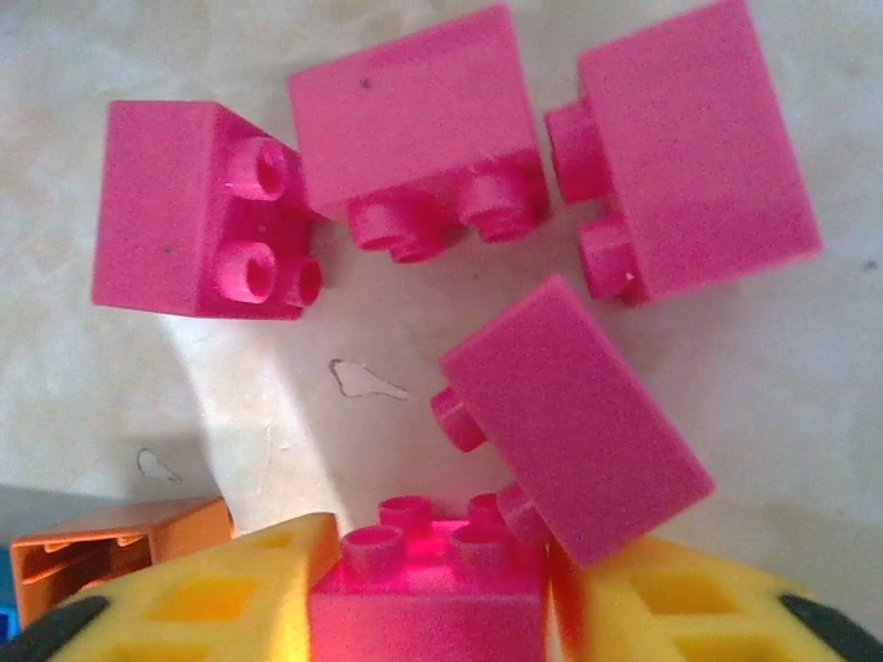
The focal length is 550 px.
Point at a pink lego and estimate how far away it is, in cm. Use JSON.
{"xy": [418, 137], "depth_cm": 6.9}
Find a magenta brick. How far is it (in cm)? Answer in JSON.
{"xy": [602, 468], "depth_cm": 6.5}
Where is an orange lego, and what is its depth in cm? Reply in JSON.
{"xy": [197, 523], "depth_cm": 9.9}
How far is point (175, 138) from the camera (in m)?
0.079
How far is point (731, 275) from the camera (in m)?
0.061
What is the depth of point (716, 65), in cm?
6.1
